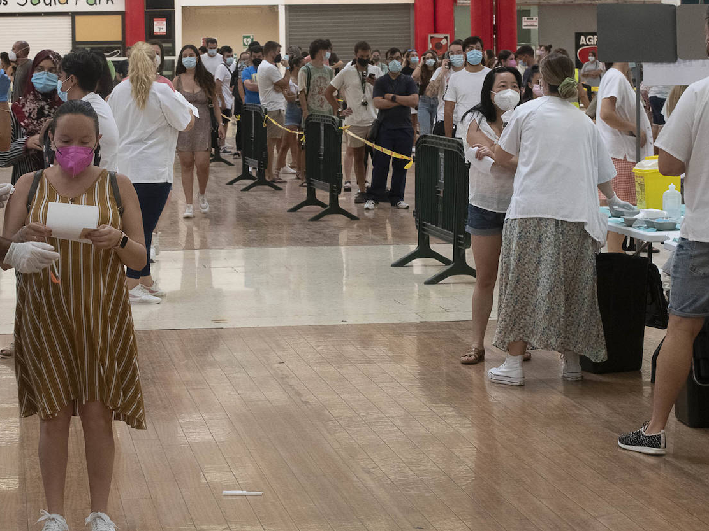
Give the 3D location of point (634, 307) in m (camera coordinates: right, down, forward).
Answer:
(1.49, 0.22, 5.87)

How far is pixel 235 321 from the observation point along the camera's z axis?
7.11 meters

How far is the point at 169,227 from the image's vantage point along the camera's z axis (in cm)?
1116

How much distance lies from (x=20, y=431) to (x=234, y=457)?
1063 millimetres

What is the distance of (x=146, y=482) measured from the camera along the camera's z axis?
14.1ft

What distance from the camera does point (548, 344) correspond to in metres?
5.47

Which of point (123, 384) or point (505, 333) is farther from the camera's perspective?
point (505, 333)

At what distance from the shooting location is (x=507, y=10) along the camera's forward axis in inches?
911

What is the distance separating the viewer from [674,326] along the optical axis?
453cm

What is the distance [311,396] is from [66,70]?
2.10 metres

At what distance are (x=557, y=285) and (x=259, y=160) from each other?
9455 millimetres

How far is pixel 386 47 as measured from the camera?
33138mm

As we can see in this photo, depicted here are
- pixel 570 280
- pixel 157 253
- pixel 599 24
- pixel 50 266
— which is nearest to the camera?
pixel 50 266

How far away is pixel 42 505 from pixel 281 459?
101 cm

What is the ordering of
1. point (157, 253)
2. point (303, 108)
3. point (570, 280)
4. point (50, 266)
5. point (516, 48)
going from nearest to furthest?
point (50, 266), point (570, 280), point (157, 253), point (303, 108), point (516, 48)

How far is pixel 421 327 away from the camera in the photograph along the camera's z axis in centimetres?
696

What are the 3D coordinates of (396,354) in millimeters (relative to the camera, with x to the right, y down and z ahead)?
(241, 513, 6294)

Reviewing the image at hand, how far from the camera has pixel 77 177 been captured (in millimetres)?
3640

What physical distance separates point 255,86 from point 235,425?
11786 mm

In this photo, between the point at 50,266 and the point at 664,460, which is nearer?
the point at 50,266

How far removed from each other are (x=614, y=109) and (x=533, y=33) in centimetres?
2647

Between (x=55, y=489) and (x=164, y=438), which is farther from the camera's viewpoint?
(x=164, y=438)

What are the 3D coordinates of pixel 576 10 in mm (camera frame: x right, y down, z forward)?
(6815, -7859, 33682)
